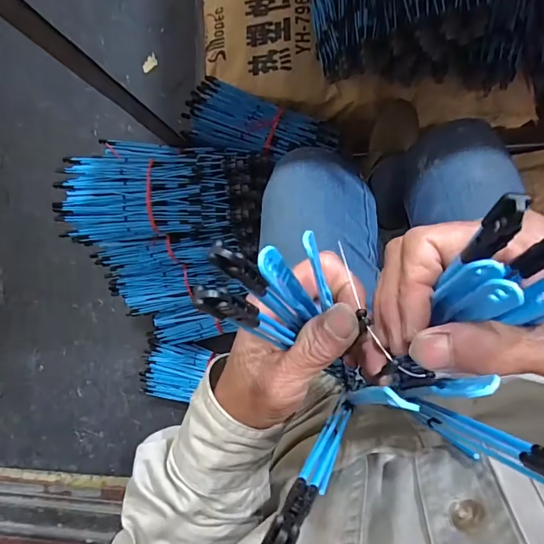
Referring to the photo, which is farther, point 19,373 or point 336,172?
point 19,373

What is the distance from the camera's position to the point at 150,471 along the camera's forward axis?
0.252m

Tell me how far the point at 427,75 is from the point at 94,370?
1016 mm

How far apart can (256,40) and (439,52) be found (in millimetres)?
369

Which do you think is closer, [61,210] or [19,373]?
[61,210]

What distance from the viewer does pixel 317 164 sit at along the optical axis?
44.5 centimetres

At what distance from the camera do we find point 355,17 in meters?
0.653

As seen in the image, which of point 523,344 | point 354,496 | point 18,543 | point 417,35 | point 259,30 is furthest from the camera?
point 18,543

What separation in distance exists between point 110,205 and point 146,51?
0.598 meters

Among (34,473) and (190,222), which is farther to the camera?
(34,473)

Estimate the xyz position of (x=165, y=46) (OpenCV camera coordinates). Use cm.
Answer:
(-27.1, -57.3, 104.7)

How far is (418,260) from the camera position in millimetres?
168

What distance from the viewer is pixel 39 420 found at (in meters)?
1.055

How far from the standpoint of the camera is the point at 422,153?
1.483ft

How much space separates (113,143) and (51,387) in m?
0.673

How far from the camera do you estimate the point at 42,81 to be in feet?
3.512

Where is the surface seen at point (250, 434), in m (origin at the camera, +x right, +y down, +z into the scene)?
(-0.012, 0.089, 0.224)

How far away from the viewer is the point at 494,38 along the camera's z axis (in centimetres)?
66.6

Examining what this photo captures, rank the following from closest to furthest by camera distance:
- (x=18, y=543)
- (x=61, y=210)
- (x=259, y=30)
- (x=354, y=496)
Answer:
(x=354, y=496)
(x=61, y=210)
(x=259, y=30)
(x=18, y=543)

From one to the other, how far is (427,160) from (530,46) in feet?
1.486

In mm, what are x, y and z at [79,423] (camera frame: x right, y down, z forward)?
(-490, 386, 1043)

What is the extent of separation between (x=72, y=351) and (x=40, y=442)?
238mm

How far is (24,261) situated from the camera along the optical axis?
1100mm
